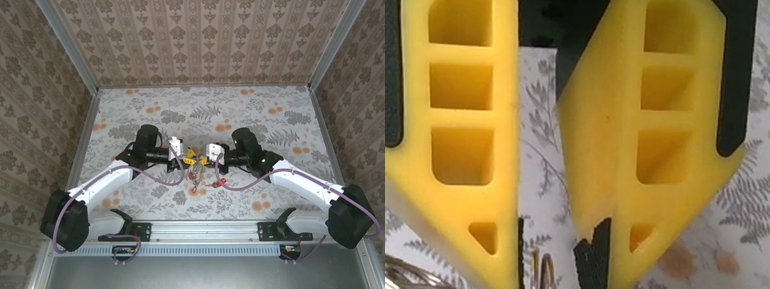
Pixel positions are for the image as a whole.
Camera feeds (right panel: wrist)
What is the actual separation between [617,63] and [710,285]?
28.4 cm

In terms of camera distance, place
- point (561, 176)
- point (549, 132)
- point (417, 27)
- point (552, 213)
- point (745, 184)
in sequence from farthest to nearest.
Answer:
point (745, 184), point (549, 132), point (561, 176), point (552, 213), point (417, 27)

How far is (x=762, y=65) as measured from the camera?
55.2 cm

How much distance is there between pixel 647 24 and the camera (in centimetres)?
10.3

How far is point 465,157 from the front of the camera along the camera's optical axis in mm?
95

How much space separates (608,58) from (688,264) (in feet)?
0.909

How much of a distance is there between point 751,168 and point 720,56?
0.363 meters

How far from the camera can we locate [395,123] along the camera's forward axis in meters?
0.084

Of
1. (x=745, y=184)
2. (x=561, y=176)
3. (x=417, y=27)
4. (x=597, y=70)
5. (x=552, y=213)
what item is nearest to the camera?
(x=417, y=27)

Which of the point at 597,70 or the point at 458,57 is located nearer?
the point at 458,57

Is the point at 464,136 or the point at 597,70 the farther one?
the point at 597,70

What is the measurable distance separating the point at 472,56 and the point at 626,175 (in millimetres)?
34

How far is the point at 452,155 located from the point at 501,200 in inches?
0.54

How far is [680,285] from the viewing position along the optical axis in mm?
343

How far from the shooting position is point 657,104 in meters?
0.106

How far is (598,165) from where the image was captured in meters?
0.107

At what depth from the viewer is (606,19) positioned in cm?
10.8

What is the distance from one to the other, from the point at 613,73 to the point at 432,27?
1.37 inches

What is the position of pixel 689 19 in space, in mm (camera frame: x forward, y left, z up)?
(101, -21, 23)

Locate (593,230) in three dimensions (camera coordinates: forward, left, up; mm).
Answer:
(105, -3, -17)

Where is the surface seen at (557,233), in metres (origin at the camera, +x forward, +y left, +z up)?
(0.340, 0.013, -0.059)

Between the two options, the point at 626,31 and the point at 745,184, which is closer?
the point at 626,31

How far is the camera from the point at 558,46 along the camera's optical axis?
0.499 ft
